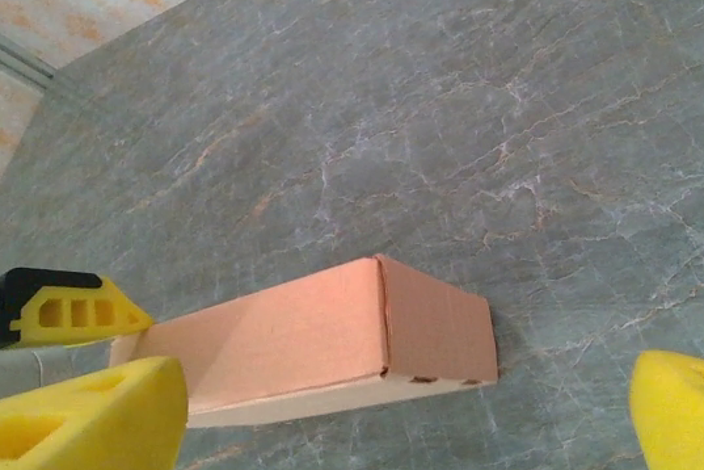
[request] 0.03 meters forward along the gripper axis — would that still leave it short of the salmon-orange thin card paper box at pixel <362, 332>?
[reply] yes
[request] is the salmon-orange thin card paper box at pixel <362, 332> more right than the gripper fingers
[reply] no
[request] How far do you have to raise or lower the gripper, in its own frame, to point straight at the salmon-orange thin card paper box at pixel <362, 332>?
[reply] down 0.048 meters
